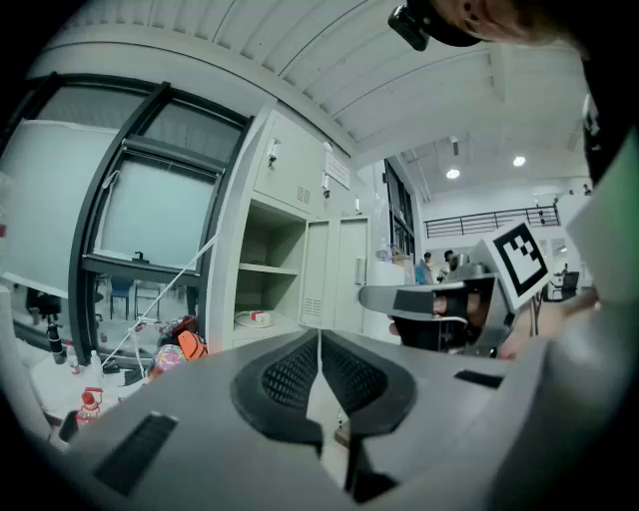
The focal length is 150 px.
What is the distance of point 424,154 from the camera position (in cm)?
369.5

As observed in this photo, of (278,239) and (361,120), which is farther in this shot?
(361,120)

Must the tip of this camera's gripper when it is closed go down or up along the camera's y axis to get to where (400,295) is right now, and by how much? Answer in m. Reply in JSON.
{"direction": "up", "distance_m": 0.020}

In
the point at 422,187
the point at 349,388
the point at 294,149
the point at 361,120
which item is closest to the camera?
the point at 349,388

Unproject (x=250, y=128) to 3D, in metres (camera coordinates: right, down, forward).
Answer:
(-0.664, -1.224, 1.118)

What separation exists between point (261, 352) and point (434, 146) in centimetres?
582.4

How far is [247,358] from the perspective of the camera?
64 millimetres

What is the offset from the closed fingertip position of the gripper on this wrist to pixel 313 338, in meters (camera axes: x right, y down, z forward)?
(-0.012, 0.004, -0.015)

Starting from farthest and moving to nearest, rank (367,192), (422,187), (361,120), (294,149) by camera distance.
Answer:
(422,187)
(361,120)
(367,192)
(294,149)

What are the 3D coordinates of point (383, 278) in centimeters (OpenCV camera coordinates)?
(48.1, 17.7, 106.4)

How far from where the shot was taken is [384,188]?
2624 mm

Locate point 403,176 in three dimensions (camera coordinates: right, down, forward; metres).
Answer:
(2.957, -2.777, 4.517)

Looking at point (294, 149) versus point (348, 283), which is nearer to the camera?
point (348, 283)

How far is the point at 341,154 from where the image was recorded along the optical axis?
1.711 meters

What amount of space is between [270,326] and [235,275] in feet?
0.736

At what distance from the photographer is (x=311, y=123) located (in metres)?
1.407

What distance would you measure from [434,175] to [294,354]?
22.224 feet

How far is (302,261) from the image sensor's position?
0.634 metres

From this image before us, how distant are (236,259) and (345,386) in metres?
0.434

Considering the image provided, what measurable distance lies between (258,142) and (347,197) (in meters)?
0.554

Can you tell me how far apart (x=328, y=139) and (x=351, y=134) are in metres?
0.371

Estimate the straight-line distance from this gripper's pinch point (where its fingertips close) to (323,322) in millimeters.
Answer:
448

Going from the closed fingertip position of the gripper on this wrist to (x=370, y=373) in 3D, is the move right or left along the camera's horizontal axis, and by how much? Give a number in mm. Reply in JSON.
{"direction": "right", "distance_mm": 17}

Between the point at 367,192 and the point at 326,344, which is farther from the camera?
the point at 367,192

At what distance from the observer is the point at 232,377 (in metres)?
0.048

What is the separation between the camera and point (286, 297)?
0.679m

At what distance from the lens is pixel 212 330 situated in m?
0.525
